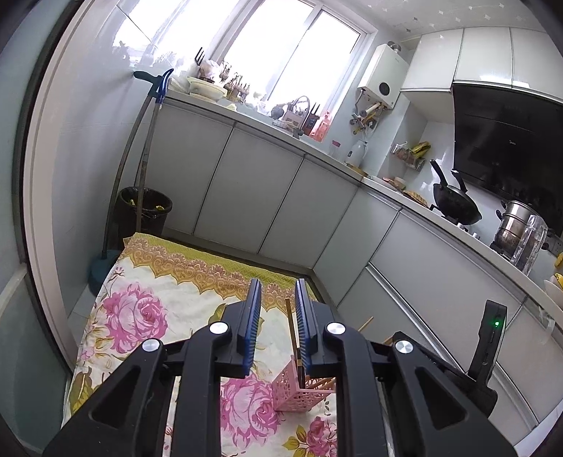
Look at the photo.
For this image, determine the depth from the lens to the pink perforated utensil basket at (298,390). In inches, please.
Approximately 11 inches
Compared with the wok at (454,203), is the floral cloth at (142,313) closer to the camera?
Yes
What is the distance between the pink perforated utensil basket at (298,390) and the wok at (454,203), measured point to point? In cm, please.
Approximately 107 centimeters
